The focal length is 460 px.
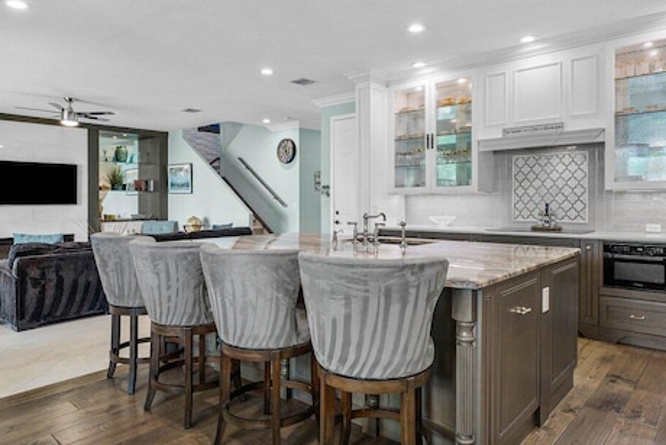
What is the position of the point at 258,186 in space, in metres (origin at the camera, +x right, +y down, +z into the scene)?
(-1.53, -0.76, 9.55)

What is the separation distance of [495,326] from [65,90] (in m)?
6.30

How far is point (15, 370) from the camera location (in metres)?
3.41

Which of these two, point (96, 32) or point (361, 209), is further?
point (361, 209)

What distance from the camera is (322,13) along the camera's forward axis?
3.50 metres

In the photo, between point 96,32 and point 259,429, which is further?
point 96,32

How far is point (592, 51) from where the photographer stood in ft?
12.8

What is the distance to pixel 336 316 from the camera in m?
1.72

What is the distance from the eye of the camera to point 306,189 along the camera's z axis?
877 cm

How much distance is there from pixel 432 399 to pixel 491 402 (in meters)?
0.28

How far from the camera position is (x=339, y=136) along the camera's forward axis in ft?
20.1

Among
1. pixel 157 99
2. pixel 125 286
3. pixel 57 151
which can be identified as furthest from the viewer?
pixel 57 151

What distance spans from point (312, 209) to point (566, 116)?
18.1 feet

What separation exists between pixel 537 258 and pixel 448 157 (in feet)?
8.82

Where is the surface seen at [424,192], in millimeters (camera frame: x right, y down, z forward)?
(1044, -346, 5117)

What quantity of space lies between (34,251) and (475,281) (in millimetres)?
4493

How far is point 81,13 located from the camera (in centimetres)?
352

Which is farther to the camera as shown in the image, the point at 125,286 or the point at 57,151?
the point at 57,151

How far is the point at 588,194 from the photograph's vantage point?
428 cm

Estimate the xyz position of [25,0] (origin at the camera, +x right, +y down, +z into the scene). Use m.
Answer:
(-2.18, -1.58, 3.29)

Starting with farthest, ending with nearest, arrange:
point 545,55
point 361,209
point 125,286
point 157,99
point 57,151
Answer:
1. point 57,151
2. point 157,99
3. point 361,209
4. point 545,55
5. point 125,286

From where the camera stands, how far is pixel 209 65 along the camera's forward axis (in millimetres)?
4978

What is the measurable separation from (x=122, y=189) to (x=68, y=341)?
6.43m
